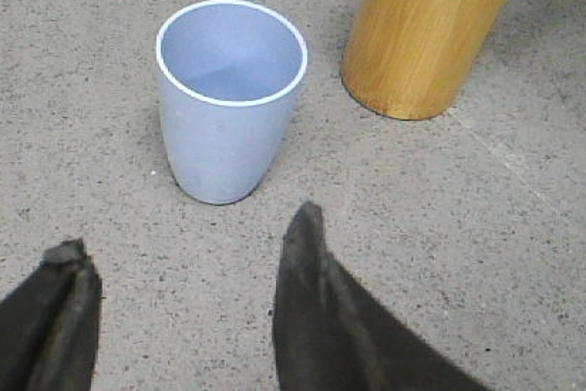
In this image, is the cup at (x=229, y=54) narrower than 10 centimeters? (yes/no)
Yes.
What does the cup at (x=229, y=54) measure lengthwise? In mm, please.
The estimate for the length of the cup at (x=229, y=54) is 118 millimeters.
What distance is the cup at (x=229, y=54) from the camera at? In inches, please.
The camera is separated from the cup at (x=229, y=54) by 15.9 inches.
